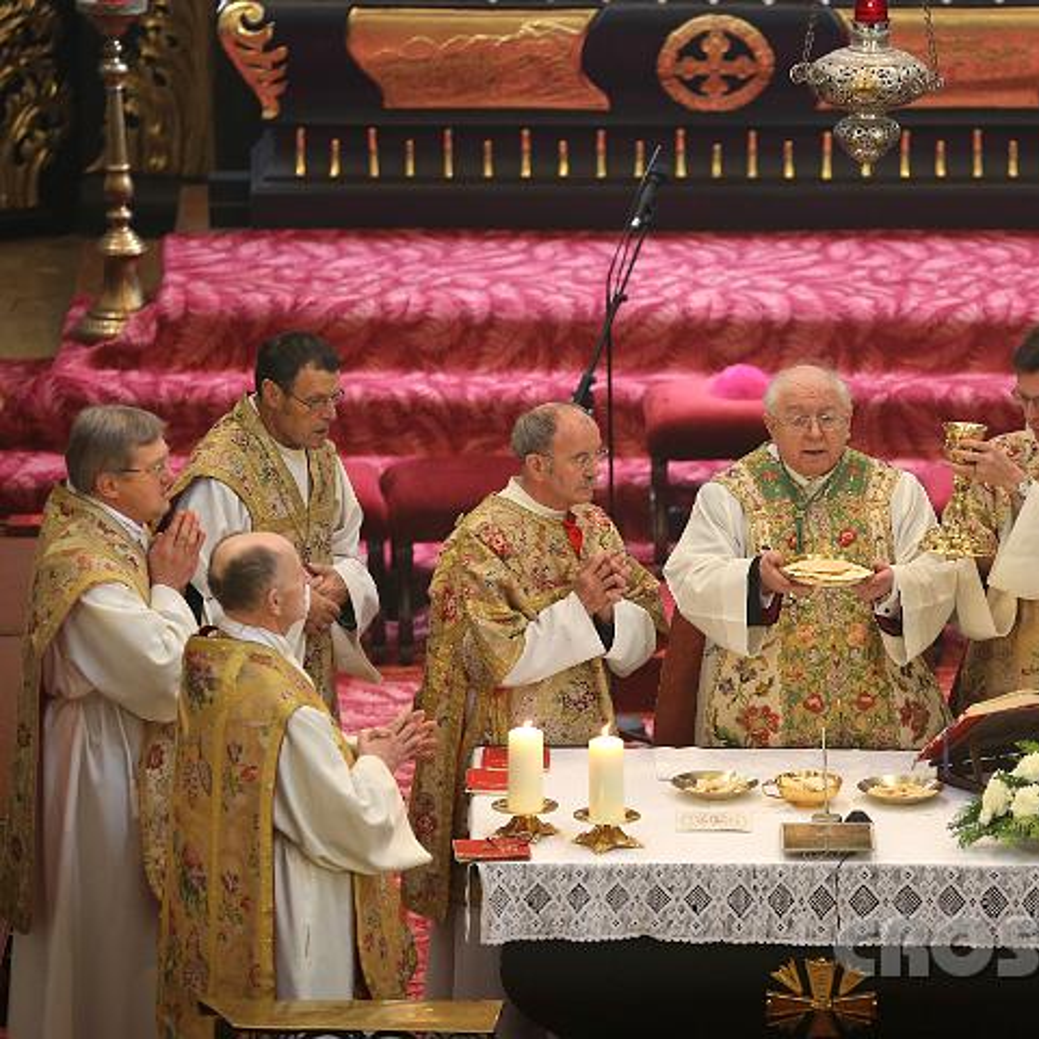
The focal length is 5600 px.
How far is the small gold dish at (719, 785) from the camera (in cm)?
1305.5
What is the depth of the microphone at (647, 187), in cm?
1839.1
